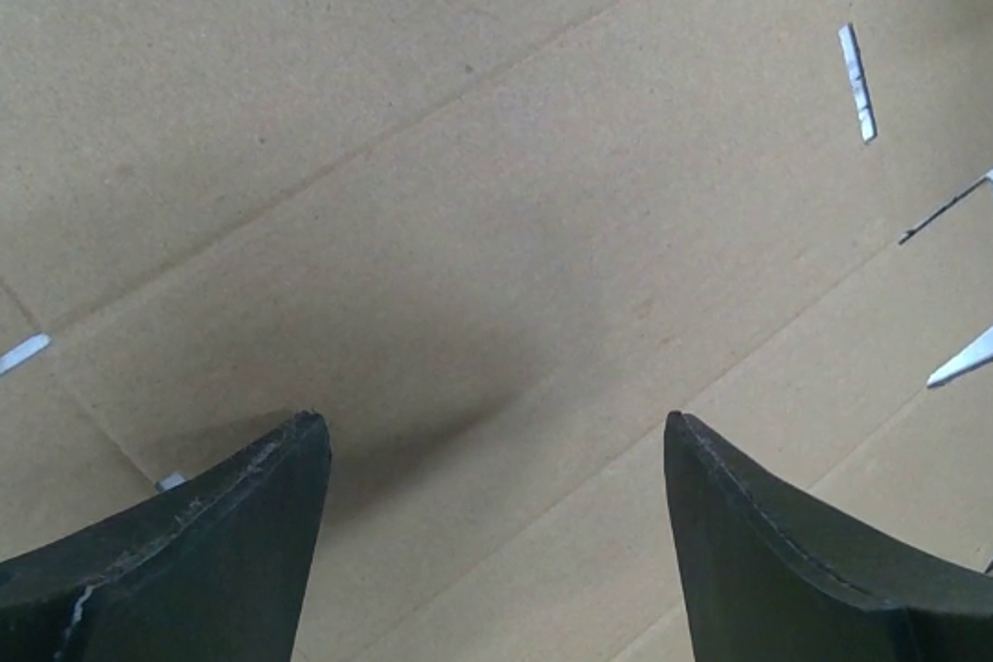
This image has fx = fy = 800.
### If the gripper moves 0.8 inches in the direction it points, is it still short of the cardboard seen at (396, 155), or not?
yep

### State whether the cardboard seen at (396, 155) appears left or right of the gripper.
left

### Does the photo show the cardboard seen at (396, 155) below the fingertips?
nope

